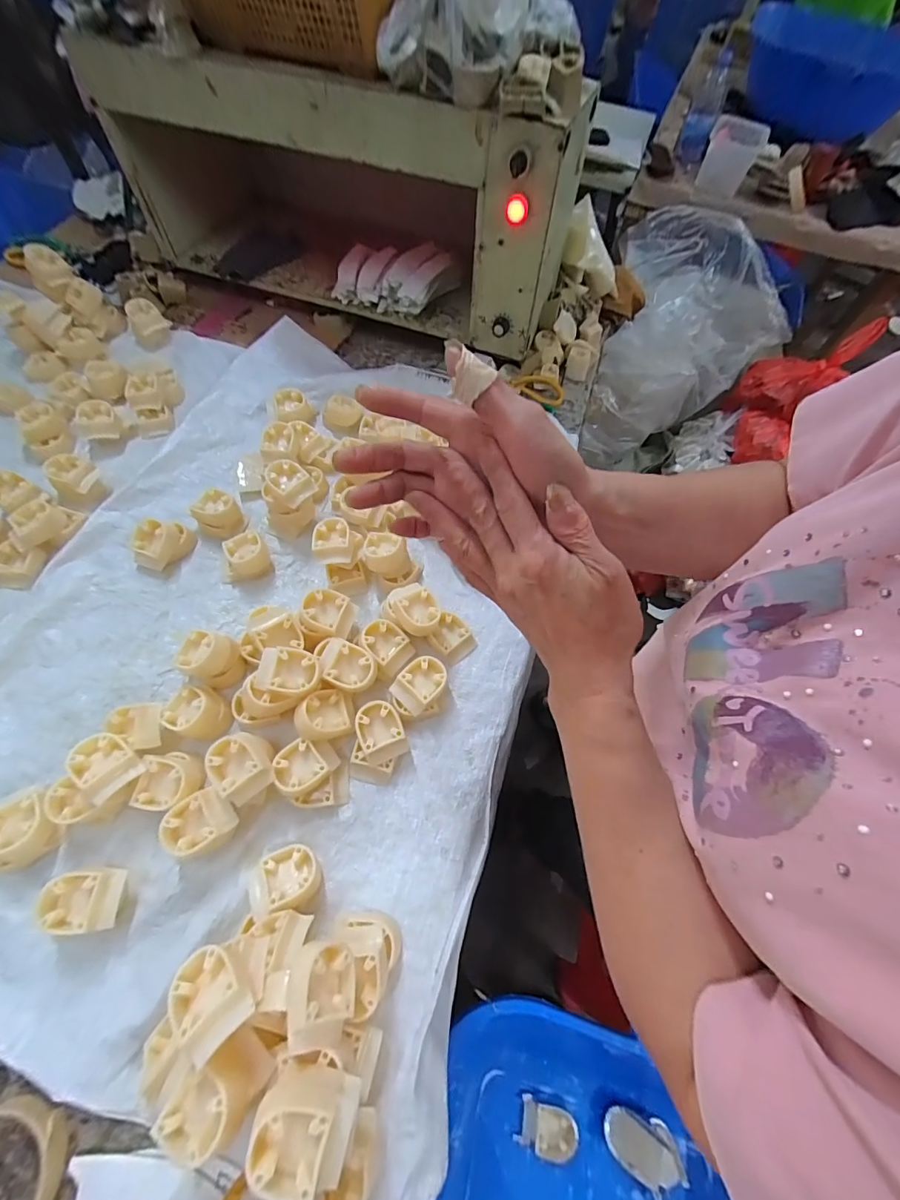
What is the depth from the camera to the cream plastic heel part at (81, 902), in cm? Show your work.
Opposite edges: (38, 900), (123, 900)
Physical span across the line of sight ≈ 7.8 cm
Span in the image = 123 - 38 = 85 px
Focal length ≈ 440 px
Depth = focal length * physical span / span in the image = 440 * 7.8 / 85 = 40.4 cm
